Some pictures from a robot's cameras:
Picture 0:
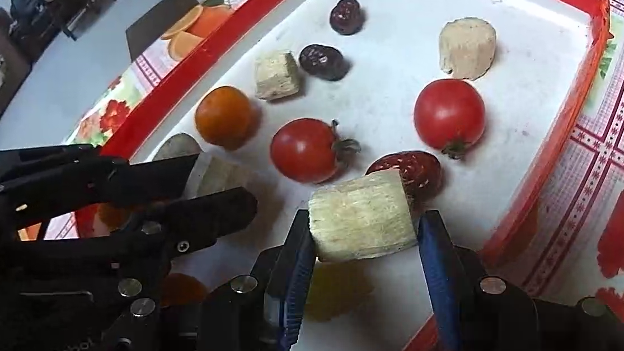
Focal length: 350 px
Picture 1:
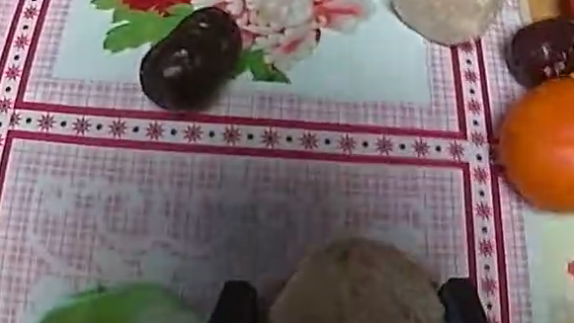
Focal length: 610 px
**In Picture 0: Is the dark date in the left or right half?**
right

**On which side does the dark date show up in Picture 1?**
left

